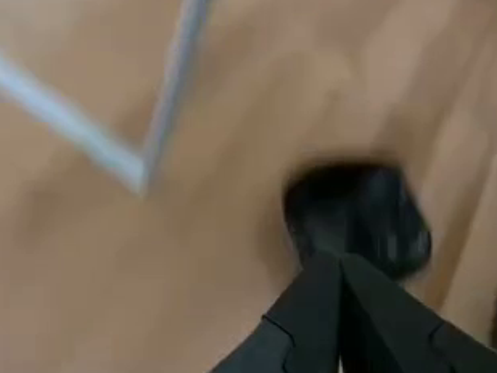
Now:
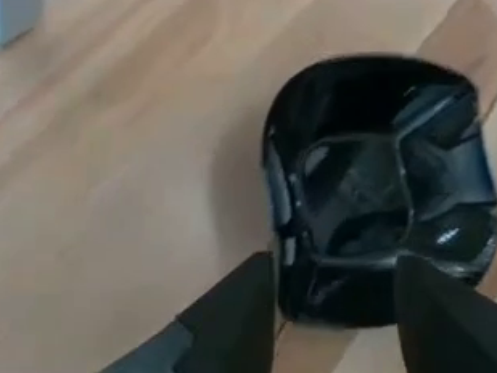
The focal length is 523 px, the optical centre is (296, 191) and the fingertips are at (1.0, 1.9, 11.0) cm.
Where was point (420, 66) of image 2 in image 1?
[369, 164]
